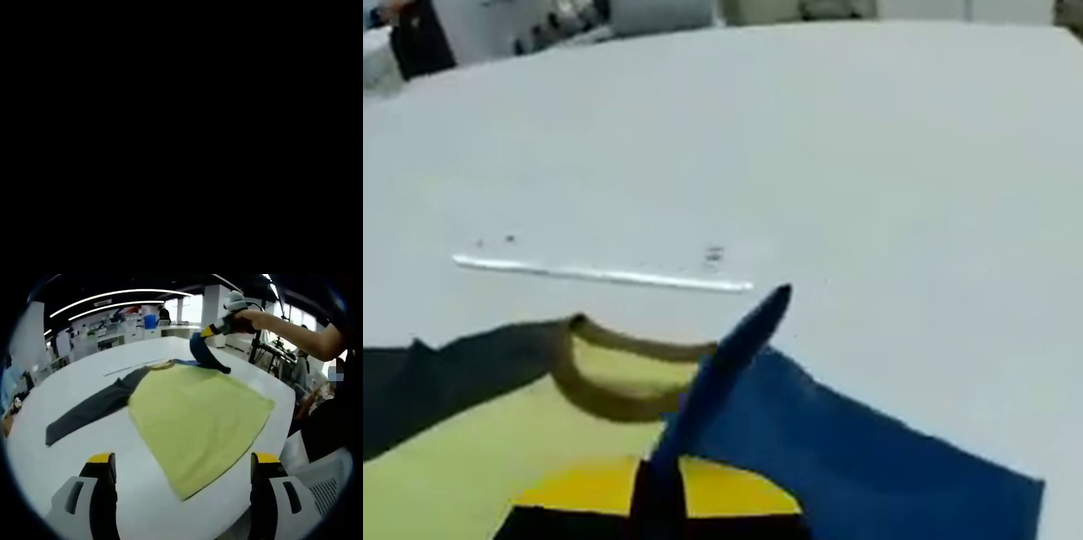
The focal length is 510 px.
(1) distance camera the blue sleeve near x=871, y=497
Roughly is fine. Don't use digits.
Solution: two hundred thirty-two millimetres
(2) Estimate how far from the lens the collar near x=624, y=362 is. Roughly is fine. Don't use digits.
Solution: three hundred twenty-three millimetres
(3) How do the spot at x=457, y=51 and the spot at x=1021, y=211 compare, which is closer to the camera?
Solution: the spot at x=1021, y=211
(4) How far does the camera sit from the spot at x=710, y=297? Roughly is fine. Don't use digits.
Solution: three hundred sixty-three millimetres
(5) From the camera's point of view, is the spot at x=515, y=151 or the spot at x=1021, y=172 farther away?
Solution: the spot at x=515, y=151
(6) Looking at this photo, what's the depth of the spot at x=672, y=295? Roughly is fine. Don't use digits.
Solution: three hundred seventy millimetres
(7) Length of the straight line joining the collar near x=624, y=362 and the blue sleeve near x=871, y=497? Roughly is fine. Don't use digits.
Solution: one hundred seventy-six millimetres
